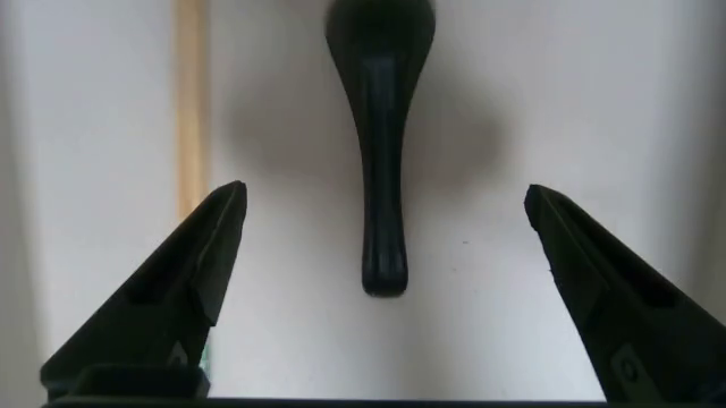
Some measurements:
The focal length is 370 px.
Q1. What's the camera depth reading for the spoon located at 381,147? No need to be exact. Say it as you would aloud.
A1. Seventeen centimetres.

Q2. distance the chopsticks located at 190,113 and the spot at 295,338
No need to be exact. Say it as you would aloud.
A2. Thirteen centimetres.

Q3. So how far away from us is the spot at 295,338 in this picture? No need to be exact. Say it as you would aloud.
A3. Twenty centimetres.

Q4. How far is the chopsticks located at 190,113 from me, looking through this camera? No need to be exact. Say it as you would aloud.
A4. Eighteen centimetres.

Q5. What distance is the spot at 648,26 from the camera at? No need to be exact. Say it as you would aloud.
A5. Seventeen centimetres.

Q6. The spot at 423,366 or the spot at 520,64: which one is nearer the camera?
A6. The spot at 520,64.

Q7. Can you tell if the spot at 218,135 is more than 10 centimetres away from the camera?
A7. Yes.

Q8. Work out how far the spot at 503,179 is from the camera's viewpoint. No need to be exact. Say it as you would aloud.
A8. Eighteen centimetres.

